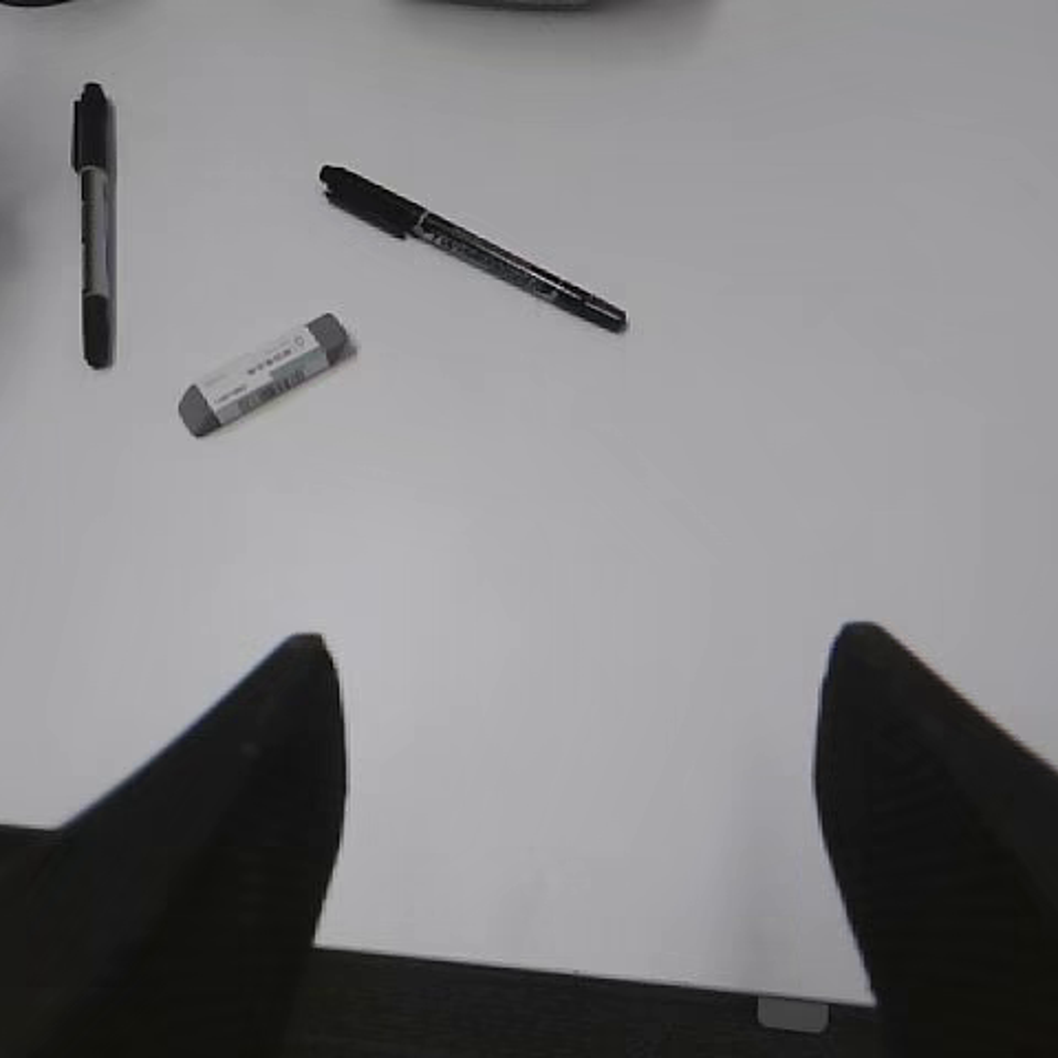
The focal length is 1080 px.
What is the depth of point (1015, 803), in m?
0.083
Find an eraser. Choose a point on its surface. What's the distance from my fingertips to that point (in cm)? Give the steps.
Where the fingertips would meet: at (584, 714), depth ≈ 12.1 cm
Eraser: at (265, 369), depth ≈ 38.6 cm
Ahead = object depth - fingertip depth = 38.6 - 12.1 = 26.5 cm
Right of the fingertips ≈ -11.6 cm
Down from the fingertips ≈ -6.8 cm
Straight-line distance = √(ahead² + right² + down²) = √(26.5² + (-11.6)² + (-6.8)²) = 29.7 cm
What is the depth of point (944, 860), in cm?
8.6
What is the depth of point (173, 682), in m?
0.345
